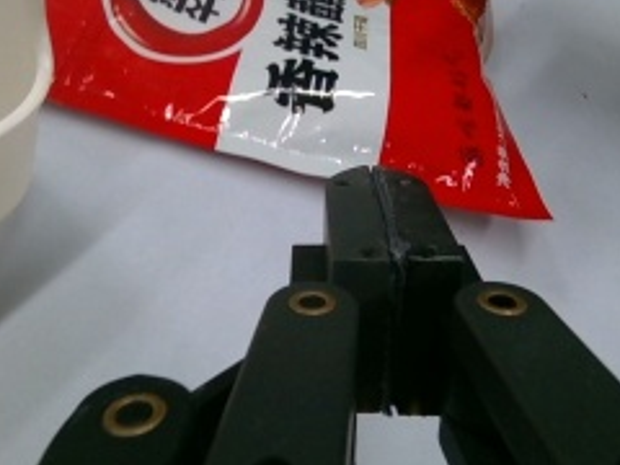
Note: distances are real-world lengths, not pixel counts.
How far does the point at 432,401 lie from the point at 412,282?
1.9cm

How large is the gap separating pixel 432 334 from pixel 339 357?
2.3 centimetres

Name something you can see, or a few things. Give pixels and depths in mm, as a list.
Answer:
- packet (285, 40): 224 mm

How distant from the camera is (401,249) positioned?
0.082 meters

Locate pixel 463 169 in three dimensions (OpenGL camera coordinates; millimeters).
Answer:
(58, 24, -209)

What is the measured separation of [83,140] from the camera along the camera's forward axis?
179 mm

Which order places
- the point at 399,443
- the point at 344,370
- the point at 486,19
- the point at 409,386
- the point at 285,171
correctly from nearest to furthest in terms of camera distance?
1. the point at 344,370
2. the point at 409,386
3. the point at 399,443
4. the point at 285,171
5. the point at 486,19

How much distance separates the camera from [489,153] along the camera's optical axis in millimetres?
214

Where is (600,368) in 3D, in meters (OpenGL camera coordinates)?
(0.032, -0.015, -0.061)

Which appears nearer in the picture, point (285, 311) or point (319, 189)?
point (285, 311)

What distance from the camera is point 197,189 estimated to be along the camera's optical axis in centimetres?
18.5

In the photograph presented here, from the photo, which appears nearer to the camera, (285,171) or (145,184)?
(145,184)

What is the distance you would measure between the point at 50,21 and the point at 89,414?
0.179 metres

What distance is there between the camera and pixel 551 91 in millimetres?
275

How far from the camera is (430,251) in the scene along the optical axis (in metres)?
0.081

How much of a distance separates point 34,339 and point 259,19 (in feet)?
0.489

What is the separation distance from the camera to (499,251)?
0.711 feet

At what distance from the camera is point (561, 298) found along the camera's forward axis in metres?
0.217
